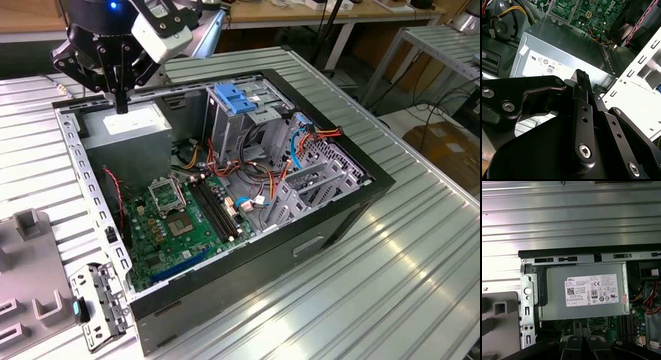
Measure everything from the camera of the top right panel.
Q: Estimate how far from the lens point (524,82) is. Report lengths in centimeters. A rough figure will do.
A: Depth: 9 cm.
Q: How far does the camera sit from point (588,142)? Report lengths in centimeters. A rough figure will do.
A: Around 7 cm.
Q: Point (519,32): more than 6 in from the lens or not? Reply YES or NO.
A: YES
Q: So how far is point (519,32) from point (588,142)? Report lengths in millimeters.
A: The distance is about 330 mm.
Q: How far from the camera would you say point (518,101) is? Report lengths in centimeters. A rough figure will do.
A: Depth: 8 cm.
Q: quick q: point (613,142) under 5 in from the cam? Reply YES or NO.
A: YES
